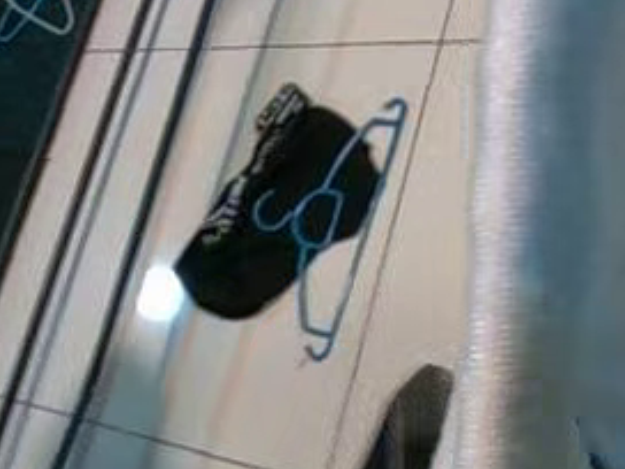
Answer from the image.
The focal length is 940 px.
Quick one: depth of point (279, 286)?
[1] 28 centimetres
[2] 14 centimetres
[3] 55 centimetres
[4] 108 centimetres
[4] 108 centimetres
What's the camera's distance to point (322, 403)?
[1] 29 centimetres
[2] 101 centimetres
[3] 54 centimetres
[2] 101 centimetres
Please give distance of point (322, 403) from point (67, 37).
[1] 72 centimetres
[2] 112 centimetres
[1] 72 centimetres
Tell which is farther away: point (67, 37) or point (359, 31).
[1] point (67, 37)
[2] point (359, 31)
[1] point (67, 37)
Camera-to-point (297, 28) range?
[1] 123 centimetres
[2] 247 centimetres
[1] 123 centimetres
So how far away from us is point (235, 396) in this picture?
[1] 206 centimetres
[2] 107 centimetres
[2] 107 centimetres
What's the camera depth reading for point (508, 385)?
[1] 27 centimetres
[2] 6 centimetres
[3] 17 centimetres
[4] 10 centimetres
[2] 6 centimetres
